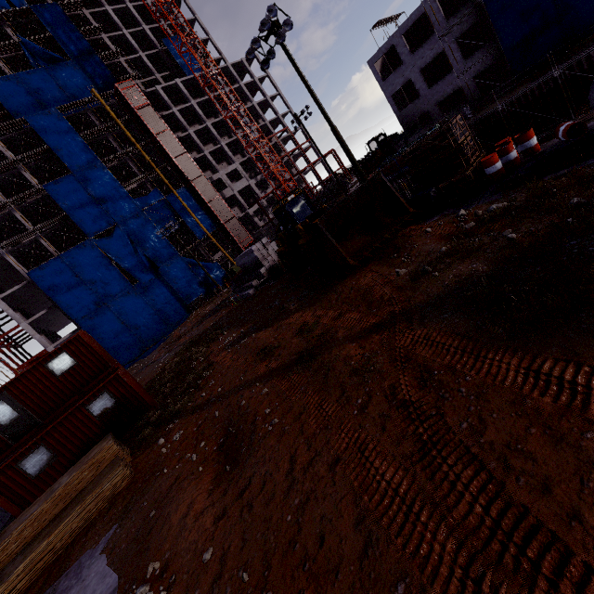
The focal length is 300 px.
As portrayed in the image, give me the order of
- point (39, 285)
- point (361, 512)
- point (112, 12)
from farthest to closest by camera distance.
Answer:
point (112, 12), point (39, 285), point (361, 512)

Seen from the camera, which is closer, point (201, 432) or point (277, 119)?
point (201, 432)

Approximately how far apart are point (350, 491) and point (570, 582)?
2.54m

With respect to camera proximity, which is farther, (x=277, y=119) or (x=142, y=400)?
(x=277, y=119)

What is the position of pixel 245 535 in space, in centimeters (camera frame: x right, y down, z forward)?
(-87, 404, 504)

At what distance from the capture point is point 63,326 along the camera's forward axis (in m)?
58.1

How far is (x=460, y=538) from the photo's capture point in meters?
3.21

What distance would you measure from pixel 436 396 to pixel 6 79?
62.6 meters

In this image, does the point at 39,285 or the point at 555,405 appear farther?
the point at 39,285

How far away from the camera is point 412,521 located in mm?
3625

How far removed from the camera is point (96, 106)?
143 feet

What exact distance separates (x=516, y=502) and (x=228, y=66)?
72.1 meters

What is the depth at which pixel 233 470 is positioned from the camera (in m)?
6.89

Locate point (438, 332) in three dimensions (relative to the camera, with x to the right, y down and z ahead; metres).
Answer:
(2.95, 0.74, 6.19)

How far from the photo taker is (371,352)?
7.05 m

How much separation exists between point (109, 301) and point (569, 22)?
5420 cm

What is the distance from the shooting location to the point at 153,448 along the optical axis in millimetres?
10594

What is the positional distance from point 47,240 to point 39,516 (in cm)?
4356

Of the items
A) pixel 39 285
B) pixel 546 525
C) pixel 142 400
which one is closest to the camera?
pixel 546 525

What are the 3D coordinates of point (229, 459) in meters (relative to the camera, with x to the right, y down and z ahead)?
(-1.69, 4.09, 7.46)

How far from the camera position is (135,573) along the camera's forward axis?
5.87 m

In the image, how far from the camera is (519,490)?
128 inches

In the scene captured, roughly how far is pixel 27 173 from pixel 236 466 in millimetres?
49724
